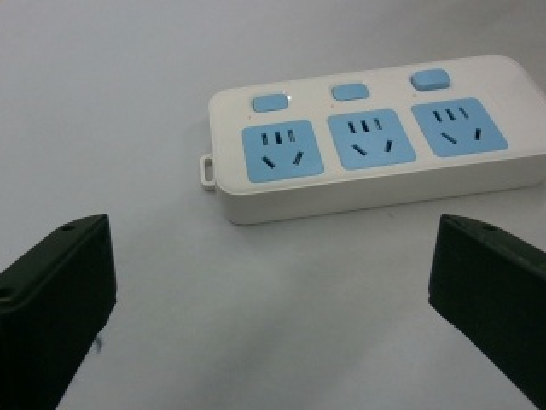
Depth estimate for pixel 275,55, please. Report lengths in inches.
Around 10.2 in.
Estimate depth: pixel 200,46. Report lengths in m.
Around 0.266 m.
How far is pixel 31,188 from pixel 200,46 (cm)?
Around 15.2 cm.
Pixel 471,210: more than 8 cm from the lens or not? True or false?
True.
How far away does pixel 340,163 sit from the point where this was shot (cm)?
Around 16.8 cm.
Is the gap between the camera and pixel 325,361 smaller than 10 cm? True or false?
False.
